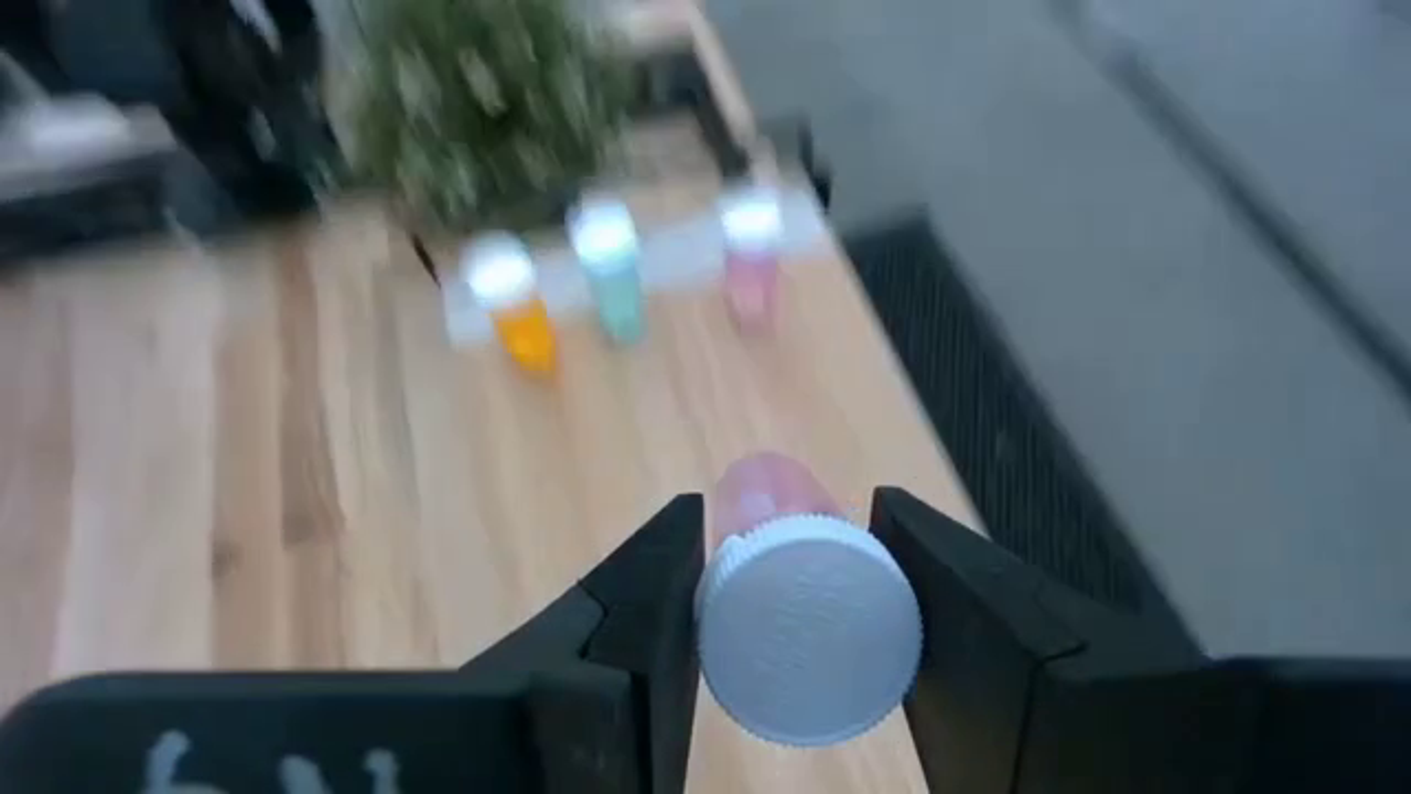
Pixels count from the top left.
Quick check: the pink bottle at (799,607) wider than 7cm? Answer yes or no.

No.

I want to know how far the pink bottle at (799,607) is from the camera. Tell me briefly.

Roughly 8.3cm from the viewpoint.

